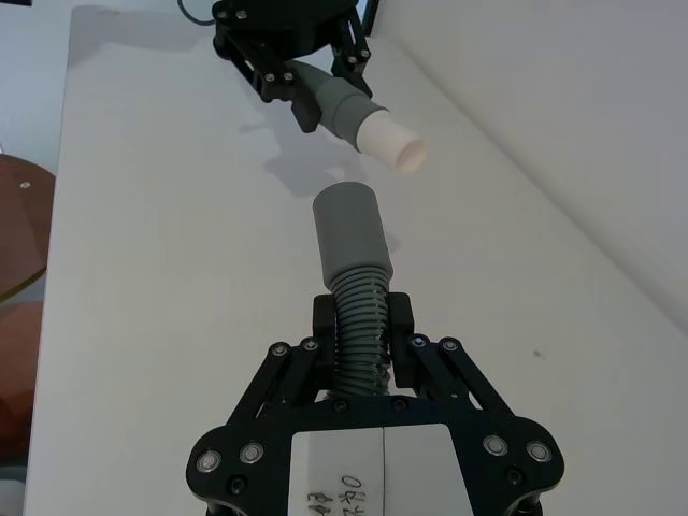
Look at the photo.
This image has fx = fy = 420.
Can you tell me which is farther away, the spot at (540, 481) or the spot at (152, 369)?
the spot at (152, 369)

How far is the spot at (550, 55) from where the picture was taken?
47.3 centimeters

How far away from the viewer does the spot at (210, 303) sit?
29.2 centimeters

The spot at (221, 402) or the spot at (452, 450): which one is farther away from the camera?
the spot at (221, 402)

Can you estimate how far the spot at (152, 369) is from the spot at (329, 341)?
15.6 centimeters

Tell me the distance between the camera and the spot at (329, 341).
15.2 centimeters

